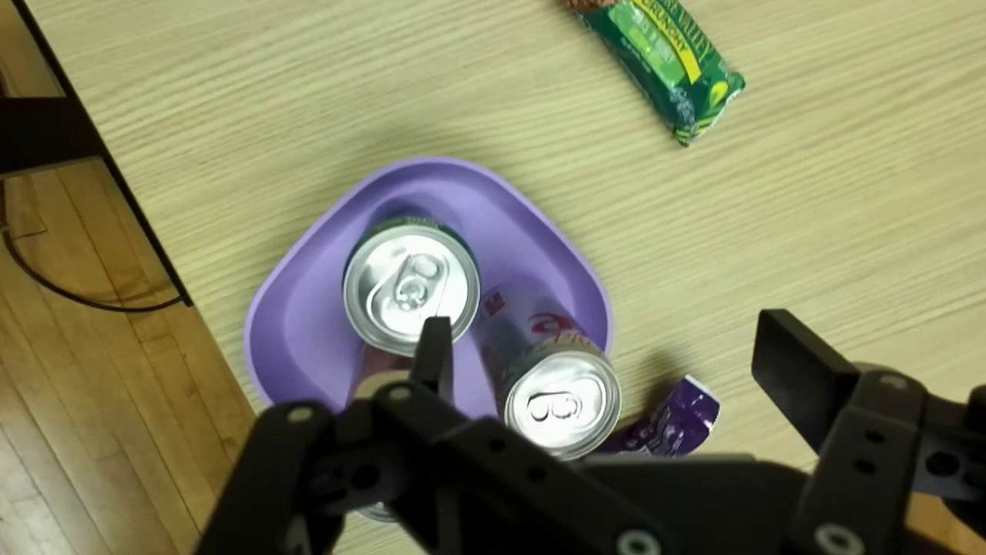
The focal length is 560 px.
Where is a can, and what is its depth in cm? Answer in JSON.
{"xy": [549, 368], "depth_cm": 24.4}
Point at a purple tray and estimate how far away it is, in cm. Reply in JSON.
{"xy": [303, 344], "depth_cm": 33.1}
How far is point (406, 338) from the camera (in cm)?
23.1
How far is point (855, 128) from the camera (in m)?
0.351
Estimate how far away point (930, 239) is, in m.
0.385
